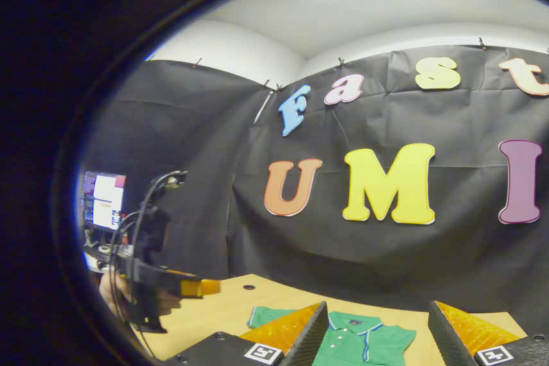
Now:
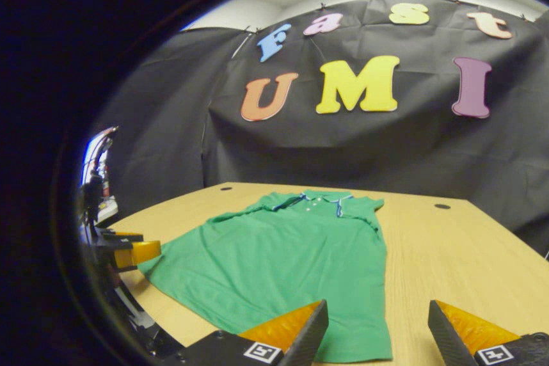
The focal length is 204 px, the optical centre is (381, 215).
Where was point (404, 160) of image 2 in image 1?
[442, 278]
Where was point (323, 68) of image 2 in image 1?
[348, 157]
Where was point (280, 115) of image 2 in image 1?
[305, 214]
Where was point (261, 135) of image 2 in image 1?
[286, 234]
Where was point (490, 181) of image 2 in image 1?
[534, 291]
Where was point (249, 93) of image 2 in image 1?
[271, 177]
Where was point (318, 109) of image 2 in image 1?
[345, 214]
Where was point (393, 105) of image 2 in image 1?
[430, 217]
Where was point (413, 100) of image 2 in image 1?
[453, 208]
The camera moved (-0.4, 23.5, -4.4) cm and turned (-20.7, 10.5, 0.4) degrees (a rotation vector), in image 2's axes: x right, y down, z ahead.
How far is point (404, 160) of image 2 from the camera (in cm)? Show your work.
Same point in image 1: (442, 278)
Lens distortion: too large to triangulate
Estimated depth ≈ 76.3 cm
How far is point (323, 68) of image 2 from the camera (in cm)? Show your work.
Same point in image 1: (348, 157)
Lens distortion: too large to triangulate
Estimated depth ≈ 66.0 cm
